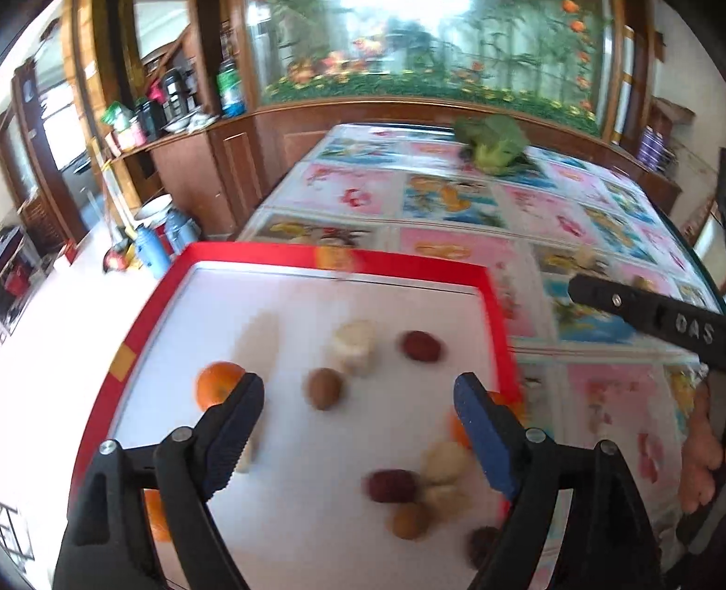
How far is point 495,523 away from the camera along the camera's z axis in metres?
0.10

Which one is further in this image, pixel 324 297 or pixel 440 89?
pixel 440 89

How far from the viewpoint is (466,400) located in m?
0.10

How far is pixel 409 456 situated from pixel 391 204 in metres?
0.27

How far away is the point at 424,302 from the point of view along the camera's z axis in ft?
0.70

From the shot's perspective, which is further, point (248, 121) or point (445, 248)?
point (248, 121)

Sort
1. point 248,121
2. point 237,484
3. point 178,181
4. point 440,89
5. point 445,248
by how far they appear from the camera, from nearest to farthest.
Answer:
point 237,484 → point 445,248 → point 440,89 → point 248,121 → point 178,181

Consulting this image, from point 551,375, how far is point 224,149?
4.720 ft

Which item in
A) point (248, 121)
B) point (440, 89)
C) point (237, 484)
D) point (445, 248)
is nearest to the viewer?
point (237, 484)

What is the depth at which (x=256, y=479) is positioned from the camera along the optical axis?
0.407 ft

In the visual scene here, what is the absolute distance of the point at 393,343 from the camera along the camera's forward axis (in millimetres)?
188

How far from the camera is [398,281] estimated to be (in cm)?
22.4

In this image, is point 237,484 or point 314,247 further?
point 314,247

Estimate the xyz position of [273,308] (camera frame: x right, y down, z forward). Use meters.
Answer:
(-0.067, 0.010, 0.206)

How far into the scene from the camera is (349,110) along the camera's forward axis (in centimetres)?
103.9

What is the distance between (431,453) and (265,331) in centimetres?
13.4

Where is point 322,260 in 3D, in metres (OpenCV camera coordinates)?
(-0.031, -0.026, 0.219)

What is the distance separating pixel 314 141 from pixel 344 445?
1.31m

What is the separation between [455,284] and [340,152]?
335 millimetres

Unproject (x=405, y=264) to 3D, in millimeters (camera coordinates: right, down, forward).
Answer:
(32, -23, 215)

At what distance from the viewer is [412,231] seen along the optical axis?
0.28 meters

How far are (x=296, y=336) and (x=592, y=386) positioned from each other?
0.743ft

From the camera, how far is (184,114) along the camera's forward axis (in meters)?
1.03
